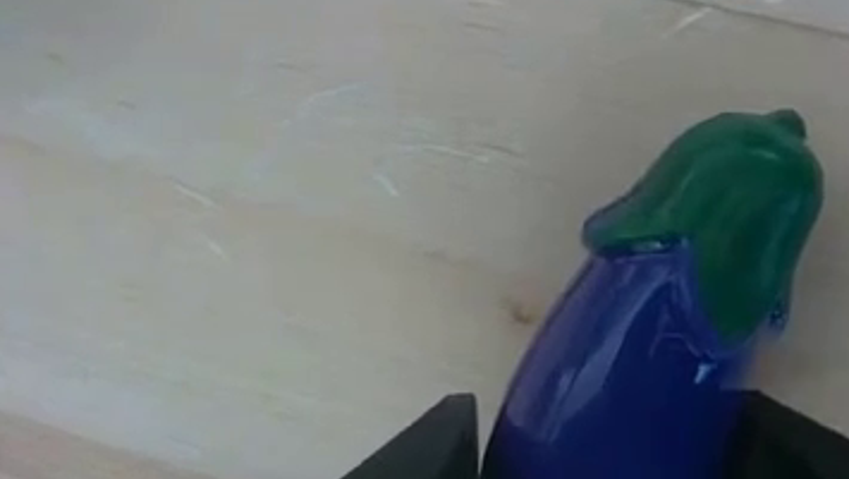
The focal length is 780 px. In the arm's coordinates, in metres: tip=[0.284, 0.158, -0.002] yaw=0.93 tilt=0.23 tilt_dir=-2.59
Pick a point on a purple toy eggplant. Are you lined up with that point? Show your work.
Purple toy eggplant: pixel (627, 453)
Going straight down, the gripper lands at: (603, 421)
Gap right in the picture ~ 0.005 m
Gap up in the picture ~ 0.005 m (measured in the arm's xy plane; from this camera angle, the point appears below the landing spot)
Picture right, in the arm's axes = (cos(yaw), sin(yaw)) = (cos(0.93), sin(0.93)) = (0.598, 0.802)
Picture up, in the arm's axes = (-sin(yaw), cos(yaw)) = (-0.802, 0.598)
Move = gap right * picture right + gap up * picture up = 0.005 * (0.598, 0.802) + 0.005 * (-0.802, 0.598) = (-0.001, 0.007) m
Goal = tip + move = (0.284, 0.158) + (-0.001, 0.007) = (0.283, 0.165) m
Distance to move = sqrt((-0.001)**2 + 0.007**2) = 0.007 m
Lined up (within 0.02 m)? 0.007 < 0.02, so yes
